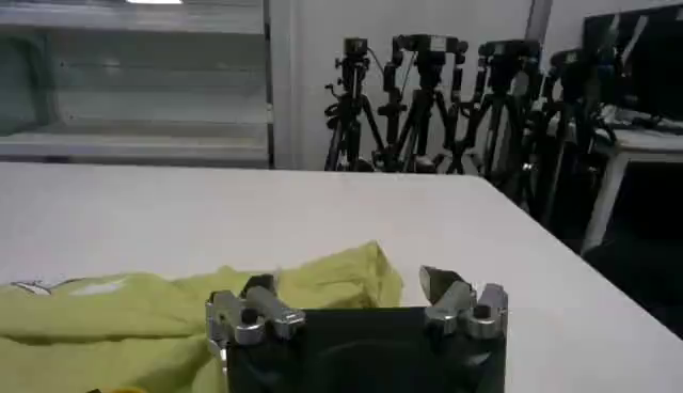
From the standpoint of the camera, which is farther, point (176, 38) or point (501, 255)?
point (176, 38)

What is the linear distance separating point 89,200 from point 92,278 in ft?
0.810

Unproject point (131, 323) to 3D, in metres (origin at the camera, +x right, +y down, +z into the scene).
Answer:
(-0.177, 0.099, 0.289)

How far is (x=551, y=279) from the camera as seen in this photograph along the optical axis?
0.378 metres

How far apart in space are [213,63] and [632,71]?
1.611 meters

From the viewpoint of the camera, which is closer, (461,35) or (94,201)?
(94,201)

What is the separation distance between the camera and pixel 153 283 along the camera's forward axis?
1.125 ft

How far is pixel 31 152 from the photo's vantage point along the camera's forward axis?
3.530 feet

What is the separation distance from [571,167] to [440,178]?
0.843 metres

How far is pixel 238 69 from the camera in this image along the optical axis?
1374 mm

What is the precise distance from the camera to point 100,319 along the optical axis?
29.0 cm

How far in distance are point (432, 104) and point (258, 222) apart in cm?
96.4

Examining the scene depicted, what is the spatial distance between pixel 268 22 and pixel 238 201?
0.569 metres

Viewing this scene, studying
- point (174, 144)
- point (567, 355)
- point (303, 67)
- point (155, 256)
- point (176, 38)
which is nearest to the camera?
point (567, 355)

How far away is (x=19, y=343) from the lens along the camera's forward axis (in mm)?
272

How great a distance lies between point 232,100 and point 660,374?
4.748ft

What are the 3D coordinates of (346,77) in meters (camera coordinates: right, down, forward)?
(0.002, -0.425, 1.193)

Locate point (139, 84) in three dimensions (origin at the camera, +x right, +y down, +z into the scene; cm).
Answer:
(-81.2, -46.4, 137.7)

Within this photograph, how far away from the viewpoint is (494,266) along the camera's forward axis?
0.401 meters

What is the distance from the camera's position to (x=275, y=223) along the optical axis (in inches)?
19.15

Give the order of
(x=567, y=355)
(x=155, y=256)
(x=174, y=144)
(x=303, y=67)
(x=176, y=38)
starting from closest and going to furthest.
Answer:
1. (x=567, y=355)
2. (x=155, y=256)
3. (x=174, y=144)
4. (x=176, y=38)
5. (x=303, y=67)

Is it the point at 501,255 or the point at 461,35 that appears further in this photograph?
the point at 461,35

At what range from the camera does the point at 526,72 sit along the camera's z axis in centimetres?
111.1
